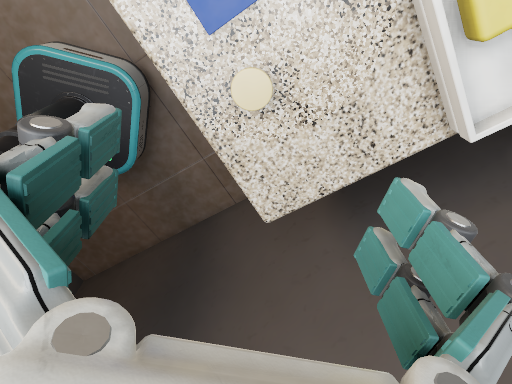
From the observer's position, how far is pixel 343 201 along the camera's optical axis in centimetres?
121.9

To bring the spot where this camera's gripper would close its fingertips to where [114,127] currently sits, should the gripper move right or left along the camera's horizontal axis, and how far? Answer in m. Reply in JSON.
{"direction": "left", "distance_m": 0.053}

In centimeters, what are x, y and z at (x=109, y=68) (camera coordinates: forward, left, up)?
(116.6, 53.1, 44.7)

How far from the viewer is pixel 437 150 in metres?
1.161

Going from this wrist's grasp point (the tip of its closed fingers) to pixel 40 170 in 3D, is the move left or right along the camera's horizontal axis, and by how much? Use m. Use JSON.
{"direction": "left", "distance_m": 0.054}

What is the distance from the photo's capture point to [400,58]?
0.532m

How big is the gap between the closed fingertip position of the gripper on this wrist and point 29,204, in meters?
0.088

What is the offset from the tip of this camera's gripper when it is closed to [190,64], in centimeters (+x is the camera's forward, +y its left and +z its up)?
(38.8, 10.8, 21.2)

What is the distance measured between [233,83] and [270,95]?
2.58 inches

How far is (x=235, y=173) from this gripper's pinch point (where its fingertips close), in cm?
49.2

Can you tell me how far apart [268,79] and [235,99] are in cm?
6.5

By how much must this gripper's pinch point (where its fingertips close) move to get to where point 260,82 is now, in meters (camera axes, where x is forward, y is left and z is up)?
(0.390, -0.009, 0.183)

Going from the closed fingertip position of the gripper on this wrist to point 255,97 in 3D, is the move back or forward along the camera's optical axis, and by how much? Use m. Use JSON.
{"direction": "forward", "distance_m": 0.402}

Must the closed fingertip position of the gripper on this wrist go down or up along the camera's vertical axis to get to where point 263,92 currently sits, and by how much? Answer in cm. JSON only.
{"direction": "up", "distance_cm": 16.8}

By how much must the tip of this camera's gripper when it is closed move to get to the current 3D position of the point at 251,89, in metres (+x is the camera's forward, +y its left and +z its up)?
(0.395, 0.006, 0.173)

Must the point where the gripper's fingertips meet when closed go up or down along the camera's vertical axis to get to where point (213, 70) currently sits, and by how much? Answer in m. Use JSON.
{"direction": "up", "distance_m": 0.204}

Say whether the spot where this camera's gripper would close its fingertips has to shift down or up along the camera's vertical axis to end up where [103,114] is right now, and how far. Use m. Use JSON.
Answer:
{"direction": "up", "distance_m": 0.028}

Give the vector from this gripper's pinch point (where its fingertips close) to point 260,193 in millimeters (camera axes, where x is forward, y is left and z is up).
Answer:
(512, -11, -4)

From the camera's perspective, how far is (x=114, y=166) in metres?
1.359

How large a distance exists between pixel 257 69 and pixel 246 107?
0.065 meters
